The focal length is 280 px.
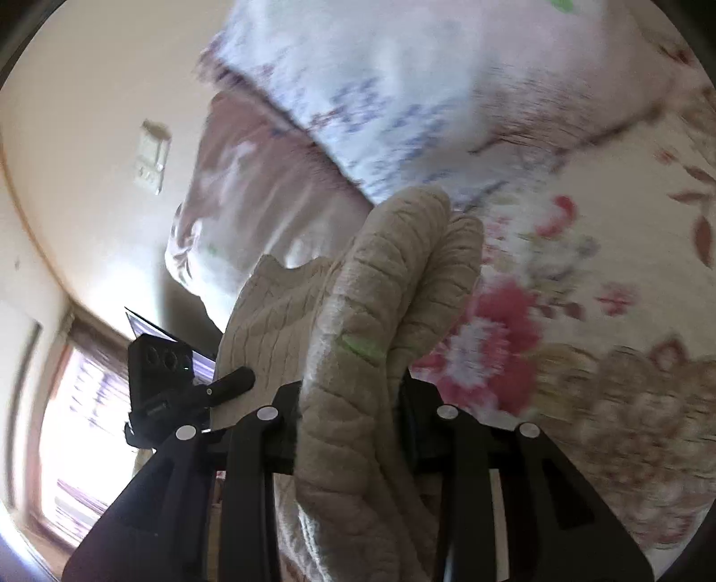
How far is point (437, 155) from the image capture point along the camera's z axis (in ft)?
0.723

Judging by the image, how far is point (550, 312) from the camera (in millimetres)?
148

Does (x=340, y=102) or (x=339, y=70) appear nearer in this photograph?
(x=339, y=70)

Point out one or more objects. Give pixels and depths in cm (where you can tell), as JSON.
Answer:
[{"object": "bright window", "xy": [76, 403]}, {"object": "garment", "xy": [394, 269], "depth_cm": 9.6}]

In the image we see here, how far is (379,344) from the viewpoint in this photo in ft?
0.300

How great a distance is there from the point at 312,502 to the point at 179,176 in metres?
0.593

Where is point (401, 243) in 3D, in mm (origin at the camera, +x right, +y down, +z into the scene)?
(16, -17, 99)

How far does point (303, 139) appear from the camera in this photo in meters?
0.287

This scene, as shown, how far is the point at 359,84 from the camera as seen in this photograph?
0.193 m

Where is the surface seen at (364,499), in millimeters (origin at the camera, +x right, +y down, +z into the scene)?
(3, 68, 72)

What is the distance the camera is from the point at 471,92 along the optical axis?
16.1 centimetres

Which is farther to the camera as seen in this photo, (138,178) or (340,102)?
(138,178)

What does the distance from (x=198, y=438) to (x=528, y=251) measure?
0.749ft

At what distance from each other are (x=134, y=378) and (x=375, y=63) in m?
0.351

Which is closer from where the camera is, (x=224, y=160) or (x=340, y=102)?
(x=340, y=102)

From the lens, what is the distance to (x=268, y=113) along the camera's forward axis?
0.269 m

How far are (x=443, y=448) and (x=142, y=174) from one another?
698 millimetres

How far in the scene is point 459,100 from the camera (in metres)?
0.170
